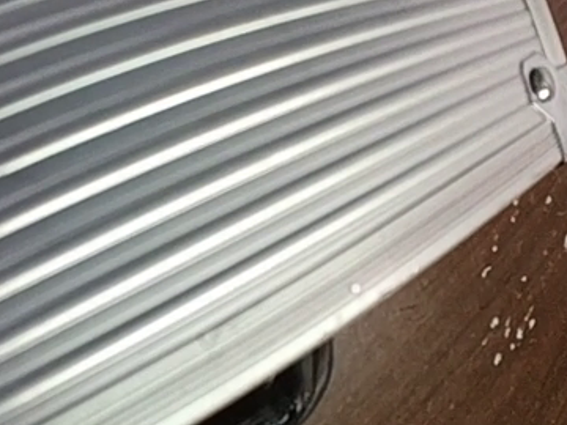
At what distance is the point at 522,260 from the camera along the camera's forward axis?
17.9 centimetres

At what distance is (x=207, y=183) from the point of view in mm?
51

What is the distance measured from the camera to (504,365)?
17.3cm

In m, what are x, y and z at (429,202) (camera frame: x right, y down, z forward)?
(0.019, -0.001, 0.067)

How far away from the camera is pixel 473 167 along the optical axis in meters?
0.072

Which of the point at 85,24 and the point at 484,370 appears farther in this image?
the point at 484,370

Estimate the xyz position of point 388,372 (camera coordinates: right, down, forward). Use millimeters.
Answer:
(30, 45, 144)

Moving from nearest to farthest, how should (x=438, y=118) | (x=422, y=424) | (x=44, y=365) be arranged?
1. (x=44, y=365)
2. (x=438, y=118)
3. (x=422, y=424)

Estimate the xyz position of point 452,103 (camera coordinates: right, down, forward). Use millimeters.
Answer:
(24, -15, 70)

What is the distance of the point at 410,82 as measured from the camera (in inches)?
2.62

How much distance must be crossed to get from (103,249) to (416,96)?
0.044 metres

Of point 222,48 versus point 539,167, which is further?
point 539,167

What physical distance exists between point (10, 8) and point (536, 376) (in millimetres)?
205

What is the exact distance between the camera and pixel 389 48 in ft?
0.213

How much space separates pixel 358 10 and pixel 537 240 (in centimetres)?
15.3

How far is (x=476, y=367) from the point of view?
164 millimetres

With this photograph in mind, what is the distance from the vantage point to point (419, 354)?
150 millimetres

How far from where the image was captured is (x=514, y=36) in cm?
8.0

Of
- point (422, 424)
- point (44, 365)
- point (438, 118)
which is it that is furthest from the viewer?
point (422, 424)

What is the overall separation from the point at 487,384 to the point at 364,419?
0.180ft

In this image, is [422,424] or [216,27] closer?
[216,27]
